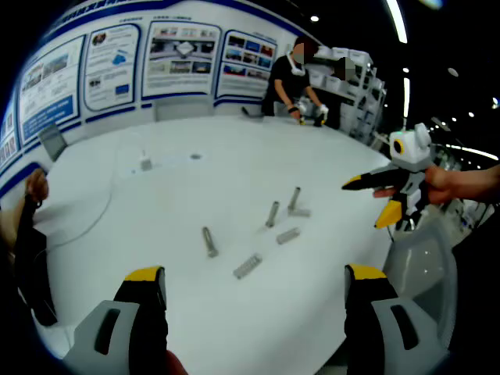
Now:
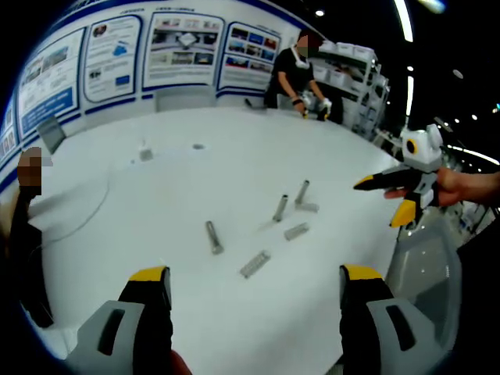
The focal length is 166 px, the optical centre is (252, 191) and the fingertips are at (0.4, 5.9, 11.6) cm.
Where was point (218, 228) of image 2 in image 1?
[213, 233]
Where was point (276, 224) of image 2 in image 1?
[268, 229]
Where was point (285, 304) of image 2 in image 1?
[278, 304]
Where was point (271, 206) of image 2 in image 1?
[264, 212]
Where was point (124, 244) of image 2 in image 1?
[124, 248]
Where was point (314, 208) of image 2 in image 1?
[306, 213]
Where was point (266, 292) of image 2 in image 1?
[258, 293]
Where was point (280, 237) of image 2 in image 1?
[272, 241]
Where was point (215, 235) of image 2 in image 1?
[210, 240]
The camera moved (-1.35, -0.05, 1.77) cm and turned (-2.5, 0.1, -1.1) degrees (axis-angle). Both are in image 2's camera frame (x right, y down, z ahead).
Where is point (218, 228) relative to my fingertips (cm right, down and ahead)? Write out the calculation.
Match in image 1: (213, 233)
Lens distortion: small
Corrected for the turn = (213, 233) rotated by (2.5, -0.1, 1.1) degrees = (212, 225)
Parallax in x = 212 - 218 = -6 px, too small to triangulate
Depth ≈ 27.0 cm
Right of the camera ≈ -5.8 cm
Down from the camera ≈ 6.3 cm
Offset = (right, down, depth) - fingertips = (-5.8, 6.3, 27.0) - (0.4, 5.9, 11.6) = (-6.2, 0.4, 15.4) cm
Would the fingertips close on that exact spot? no
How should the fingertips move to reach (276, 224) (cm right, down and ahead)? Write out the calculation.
Match in image 1: (268, 229)
Lens distortion: small
Corrected for the turn = (268, 229) rotated by (2.5, -0.1, 1.1) degrees = (267, 222)
Parallax in x = 267 - 276 = -9 px, too small to triangulate
Depth ≈ 29.9 cm
Right of the camera ≈ 4.3 cm
Down from the camera ≈ 6.1 cm
Offset = (right, down, depth) - fingertips = (4.3, 6.1, 29.9) - (0.4, 5.9, 11.6) = (3.9, 0.2, 18.3) cm
Would the fingertips close on that exact spot? no
